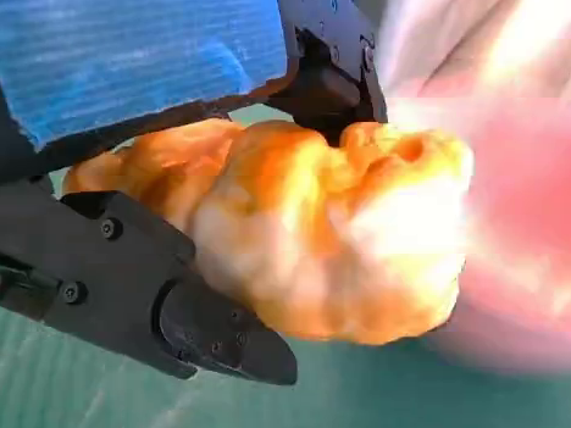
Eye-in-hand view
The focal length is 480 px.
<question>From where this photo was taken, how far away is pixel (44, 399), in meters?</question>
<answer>Close to 0.236 meters.</answer>
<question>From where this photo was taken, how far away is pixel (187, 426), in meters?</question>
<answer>Close to 0.237 meters.</answer>
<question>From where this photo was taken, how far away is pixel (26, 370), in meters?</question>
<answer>Close to 0.245 meters.</answer>
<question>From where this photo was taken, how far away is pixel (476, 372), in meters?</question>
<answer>Close to 0.286 meters.</answer>
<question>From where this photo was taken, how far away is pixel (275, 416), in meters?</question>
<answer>Close to 0.247 meters.</answer>
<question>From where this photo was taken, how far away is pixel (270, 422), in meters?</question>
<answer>Close to 0.245 meters.</answer>
